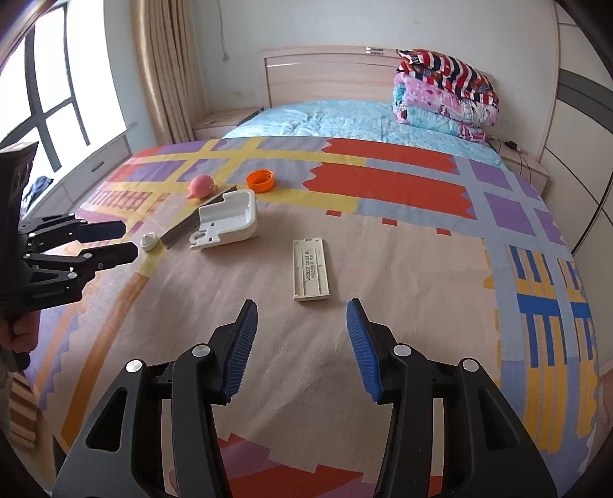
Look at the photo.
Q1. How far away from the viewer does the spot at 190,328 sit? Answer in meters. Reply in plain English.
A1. The spot at 190,328 appears at a camera distance of 0.145m.

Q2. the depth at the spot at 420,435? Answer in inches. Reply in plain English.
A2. The spot at 420,435 has a depth from the camera of 1.6in.

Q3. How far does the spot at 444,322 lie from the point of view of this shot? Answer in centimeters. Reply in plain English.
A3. The spot at 444,322 has a depth from the camera of 13.2cm.

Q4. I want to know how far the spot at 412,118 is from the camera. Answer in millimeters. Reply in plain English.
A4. The camera is separated from the spot at 412,118 by 1092mm.

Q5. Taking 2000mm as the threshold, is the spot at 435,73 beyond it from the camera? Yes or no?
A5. No.

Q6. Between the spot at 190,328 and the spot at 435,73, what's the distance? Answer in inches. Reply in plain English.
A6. A straight line from the spot at 190,328 to the spot at 435,73 would be 57.7in long.

